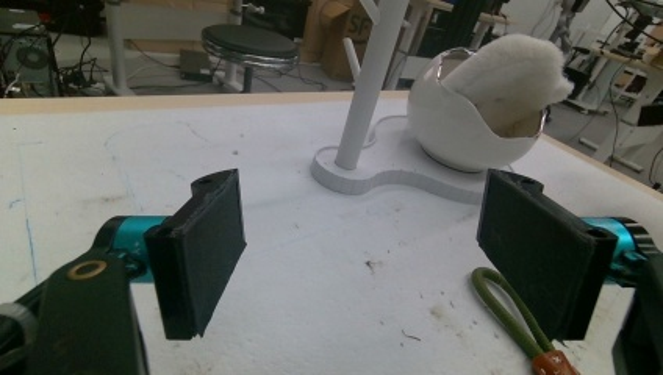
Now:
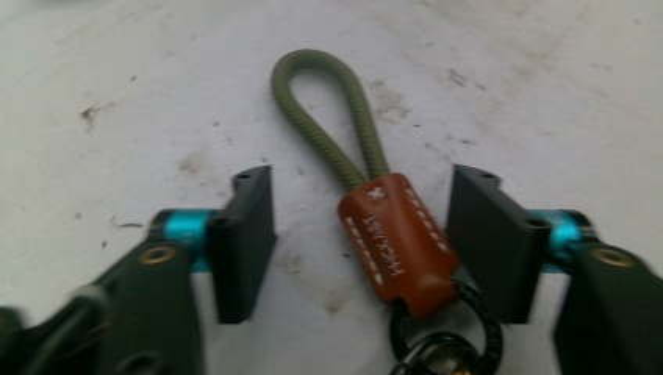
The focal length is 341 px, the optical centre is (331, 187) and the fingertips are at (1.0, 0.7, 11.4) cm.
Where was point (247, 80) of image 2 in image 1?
[452, 273]
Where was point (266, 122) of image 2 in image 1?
[470, 301]
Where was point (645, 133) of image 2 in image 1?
out of view
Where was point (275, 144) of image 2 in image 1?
[479, 315]
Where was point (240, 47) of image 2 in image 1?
[441, 252]
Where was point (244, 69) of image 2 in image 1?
[448, 266]
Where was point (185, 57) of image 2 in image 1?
[413, 248]
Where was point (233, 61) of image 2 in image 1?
[440, 259]
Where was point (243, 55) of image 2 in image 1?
[444, 257]
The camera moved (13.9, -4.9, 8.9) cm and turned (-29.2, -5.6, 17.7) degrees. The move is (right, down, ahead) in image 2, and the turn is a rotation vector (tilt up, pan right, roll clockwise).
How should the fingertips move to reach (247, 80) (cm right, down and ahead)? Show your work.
In image 1: (452, 273)
Lens distortion: small
Corrected for the turn = (452, 273) rotated by (29.2, 5.6, -17.7) degrees = (490, 47)
Shift in x = 490 − 247 = 243 px
Pixels from centre = 490 − 331 = 159 px
Depth = (focal length × move right − pixels from centre × move ahead) ÷ shift = (341 × 13.9 − 159 × 8.9) ÷ 243 = (4739.9 − 1415.1) ÷ 243 = 3324.8 ÷ 243 = 13.7 cm
Right of the camera = (x − centre x) × depth ÷ focal length = (247 − 331) × 13.7 ÷ 341 = -3.4 cm
Down from the camera = (y − centre y) × depth ÷ focal length = (80 − 187) × 13.7 ÷ 341 = -4.3 cm
From the fingertips = (right, down, depth) − fingertips = (-3.4, -4.3, 13.7) − (1.0, 0.7, 11.4) = (-4.4, -5.0, 2.3) cm
If I closed now, would that point be between the fingertips? no
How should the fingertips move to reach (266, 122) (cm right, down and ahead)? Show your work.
In image 1: (470, 301)
Lens distortion: small
Corrected for the turn = (470, 301) rotated by (29.2, 5.6, -17.7) degrees = (512, 71)
Shift in x = 512 − 266 = 246 px
Pixels from centre = 512 − 331 = 181 px
Depth = (focal length × move right − pixels from centre × move ahead) ÷ shift = (341 × 13.9 − 181 × 8.9) ÷ 246 = (4739.9 − 1610.9) ÷ 246 = 3129 ÷ 246 = 12.7 cm
Right of the camera = (x − centre x) × depth ÷ focal length = (266 − 331) × 12.7 ÷ 341 = -2.4 cm
Down from the camera = (y − centre y) × depth ÷ focal length = (122 − 187) × 12.7 ÷ 341 = -2.4 cm
From the fingertips = (right, down, depth) − fingertips = (-2.4, -2.4, 12.7) − (1.0, 0.7, 11.4) = (-3.4, -3.1, 1.3) cm
If I closed now, would that point be between the fingertips? no
